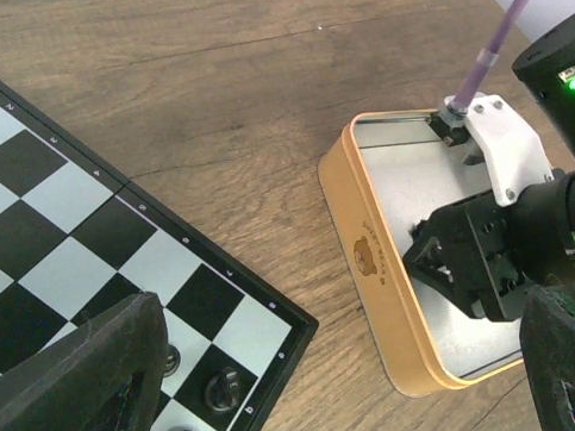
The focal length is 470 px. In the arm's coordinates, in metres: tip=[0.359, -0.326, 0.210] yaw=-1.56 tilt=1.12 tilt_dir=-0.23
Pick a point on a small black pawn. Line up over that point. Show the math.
Small black pawn: pixel (224, 387)
Spot straight below the gripper: (190, 417)
Gap right in the image ≈ 0.014 m
Gap up in the image ≈ 0.014 m
Image right, in the arm's axes = (cos(yaw), sin(yaw)) = (cos(-1.56), sin(-1.56)) = (0.011, -1.000)
Image up, in the arm's axes = (-sin(yaw), cos(yaw)) = (1.000, 0.011)
Move = gap right × image right + gap up × image up = 0.014 × (0.011, -1.000) + 0.014 × (1.000, 0.011) = (0.014, -0.014) m
New position = tip + move = (0.359, -0.326) + (0.014, -0.014) = (0.373, -0.340) m
Distance to move = √(0.014² + (-0.014)²) = 0.01980 m
Lined up already (within 0.02 m)? 0.01980 < 0.02, so yes
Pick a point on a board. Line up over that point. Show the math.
Board: pixel (60, 238)
Spot straight below the gripper: (190, 417)
Gap right in the image ≈ -0.082 m
Gap up in the image ≈ 0.080 m
Image right, in the arm's axes = (cos(yaw), sin(yaw)) = (cos(-1.56), sin(-1.56)) = (0.011, -1.000)
Image up, in the arm's axes = (-sin(yaw), cos(yaw)) = (1.000, 0.011)
Move = gap right × image right + gap up × image up = -0.082 × (0.011, -1.000) + 0.080 × (1.000, 0.011) = (0.079, 0.083) m
New position = tip + move = (0.359, -0.326) + (0.079, 0.083) = (0.438, -0.243) m
Distance to move = √(0.079² + 0.083²) = 0.115 m
Lined up already (within 0.02 m)? 0.115 ≥ 0.02, so no
